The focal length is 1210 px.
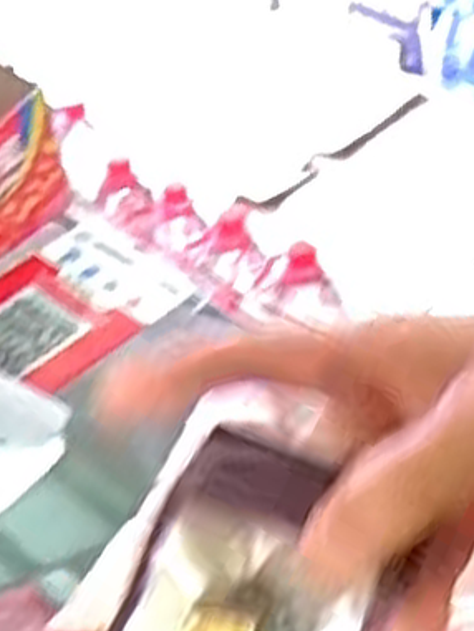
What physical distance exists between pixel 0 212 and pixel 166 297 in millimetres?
120

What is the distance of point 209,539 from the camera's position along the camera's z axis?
345 mm

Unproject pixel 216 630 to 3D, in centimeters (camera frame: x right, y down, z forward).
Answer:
(-0.5, 8.1, 31.6)

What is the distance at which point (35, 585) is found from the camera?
86.9cm

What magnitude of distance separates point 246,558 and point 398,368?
69 millimetres

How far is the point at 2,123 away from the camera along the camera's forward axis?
74.9 cm

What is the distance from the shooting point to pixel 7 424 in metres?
0.603

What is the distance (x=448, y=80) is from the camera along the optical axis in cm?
281.4

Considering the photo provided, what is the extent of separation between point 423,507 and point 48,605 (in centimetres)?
61.3

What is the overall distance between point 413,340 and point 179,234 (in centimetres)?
93.6

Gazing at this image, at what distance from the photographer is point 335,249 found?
2.426 meters

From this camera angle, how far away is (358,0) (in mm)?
2850

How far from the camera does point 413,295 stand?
2.436m

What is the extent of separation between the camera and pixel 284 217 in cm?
240.9

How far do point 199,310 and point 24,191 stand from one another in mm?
142

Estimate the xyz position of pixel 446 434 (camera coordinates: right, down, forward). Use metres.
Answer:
(0.052, 0.030, 0.301)

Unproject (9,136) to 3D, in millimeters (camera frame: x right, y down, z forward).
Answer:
(-142, -112, 753)
